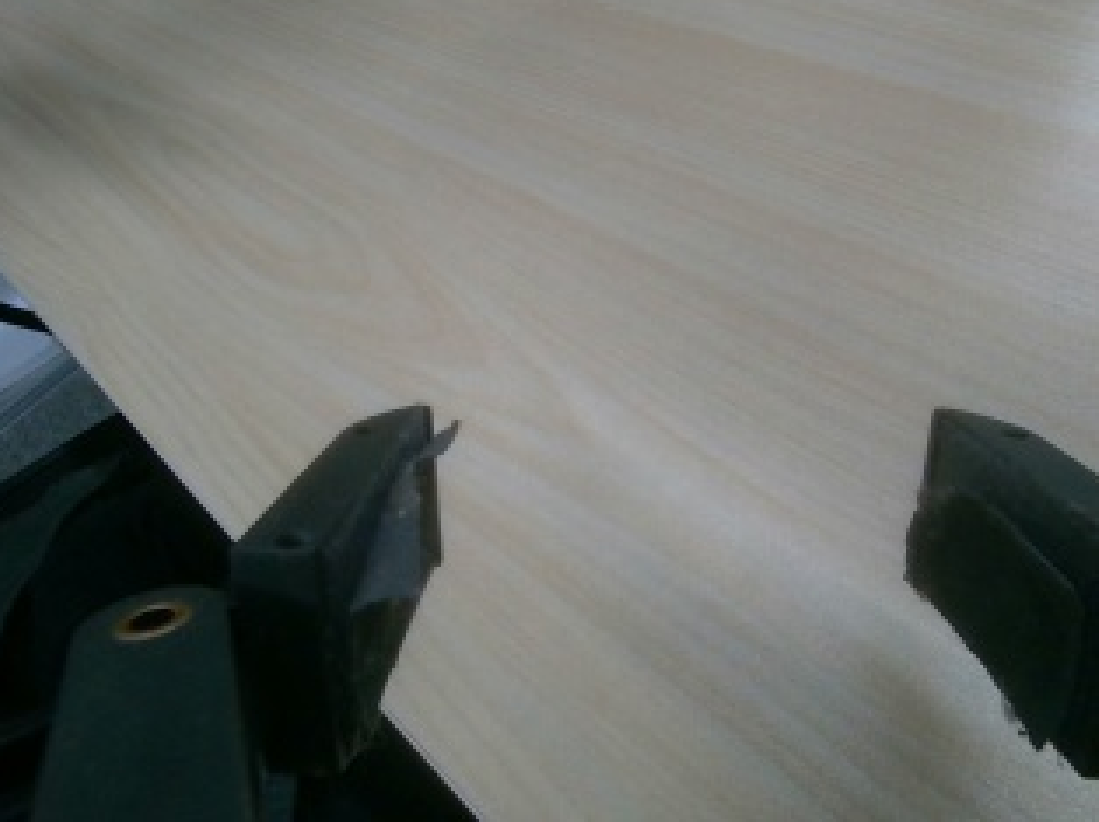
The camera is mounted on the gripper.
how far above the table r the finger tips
3.4 centimeters
